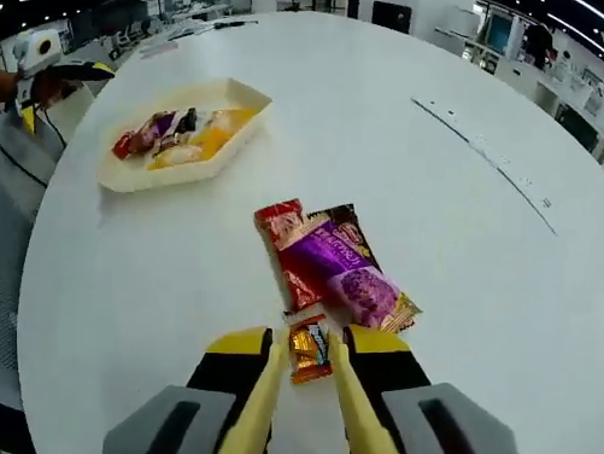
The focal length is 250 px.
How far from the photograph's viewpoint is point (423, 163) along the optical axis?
240mm

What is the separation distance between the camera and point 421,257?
0.17 meters

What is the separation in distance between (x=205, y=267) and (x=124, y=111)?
0.38 m

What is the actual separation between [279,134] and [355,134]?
0.277 feet

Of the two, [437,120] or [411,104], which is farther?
[411,104]

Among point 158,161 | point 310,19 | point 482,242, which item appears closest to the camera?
point 482,242

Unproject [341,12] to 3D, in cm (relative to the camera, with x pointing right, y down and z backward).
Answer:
(94.7, -532.2, -463.3)

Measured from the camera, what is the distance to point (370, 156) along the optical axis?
0.801 feet

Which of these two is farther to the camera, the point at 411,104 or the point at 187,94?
the point at 411,104

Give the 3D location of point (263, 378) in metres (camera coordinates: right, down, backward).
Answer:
(-0.013, 0.048, -0.071)

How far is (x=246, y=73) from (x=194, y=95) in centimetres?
14.6

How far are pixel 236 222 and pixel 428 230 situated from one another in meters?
0.15

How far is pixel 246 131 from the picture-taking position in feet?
0.74

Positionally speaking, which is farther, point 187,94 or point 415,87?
point 415,87

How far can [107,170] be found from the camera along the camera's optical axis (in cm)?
21.2

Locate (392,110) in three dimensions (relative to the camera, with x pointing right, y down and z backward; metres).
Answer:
(0.125, -0.161, -0.312)

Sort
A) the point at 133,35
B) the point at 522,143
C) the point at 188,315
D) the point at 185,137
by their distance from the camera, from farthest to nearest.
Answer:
the point at 133,35, the point at 522,143, the point at 185,137, the point at 188,315

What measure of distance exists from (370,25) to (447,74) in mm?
726

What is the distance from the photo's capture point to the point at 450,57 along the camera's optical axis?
63.1cm

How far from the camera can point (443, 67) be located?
0.52 metres

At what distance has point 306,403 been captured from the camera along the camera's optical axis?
0.12 metres

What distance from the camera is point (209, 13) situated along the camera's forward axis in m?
3.66

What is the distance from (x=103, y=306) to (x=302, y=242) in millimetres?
160
